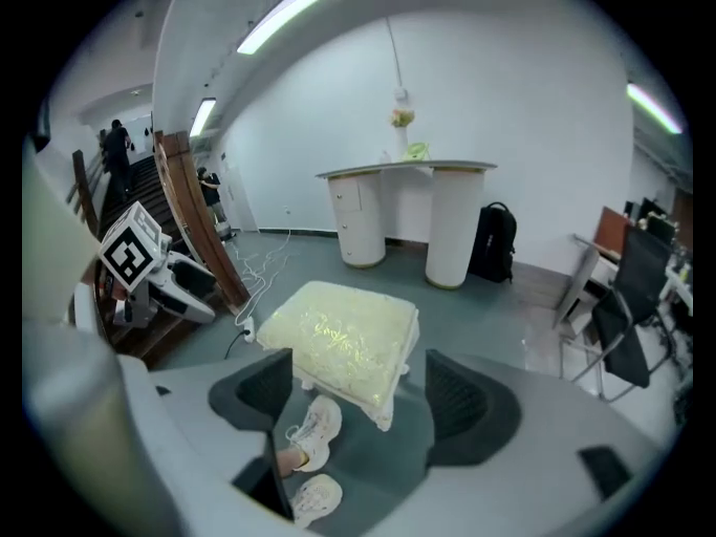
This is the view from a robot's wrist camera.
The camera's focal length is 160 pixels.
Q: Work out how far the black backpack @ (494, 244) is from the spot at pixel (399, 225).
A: 80 cm
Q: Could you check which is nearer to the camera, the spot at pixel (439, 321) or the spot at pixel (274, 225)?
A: the spot at pixel (439, 321)
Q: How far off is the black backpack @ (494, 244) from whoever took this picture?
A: 87 cm
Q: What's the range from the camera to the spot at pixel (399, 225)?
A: 140 cm
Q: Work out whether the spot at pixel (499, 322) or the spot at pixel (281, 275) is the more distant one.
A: the spot at pixel (281, 275)
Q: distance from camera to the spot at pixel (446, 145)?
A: 88 cm
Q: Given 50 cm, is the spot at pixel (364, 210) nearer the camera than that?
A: nope
